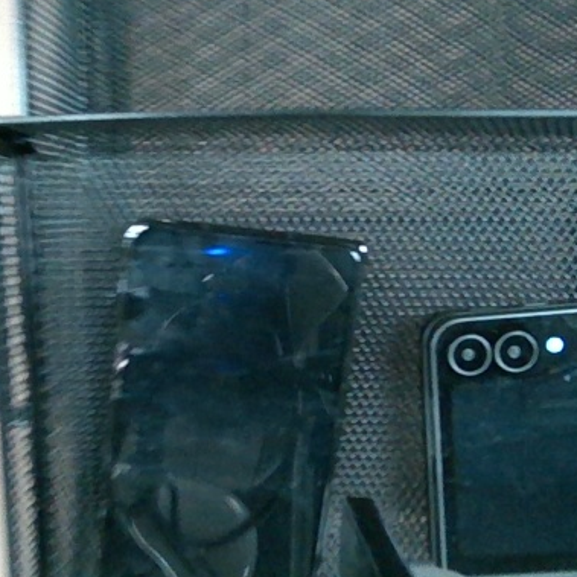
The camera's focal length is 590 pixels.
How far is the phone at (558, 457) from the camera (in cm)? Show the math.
Real size ≈ 8.1 cm
Opposite edges: (553, 306), (563, 576)
Apparent size = √((563 - 553)² + (576 - 306)²) = 270 px
Distance from the camera = focal length · real size / apparent size = 590 · 8.1 / 270 = 17.7 cm
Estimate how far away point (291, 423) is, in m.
0.18
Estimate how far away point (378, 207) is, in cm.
30.0
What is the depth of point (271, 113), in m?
0.15
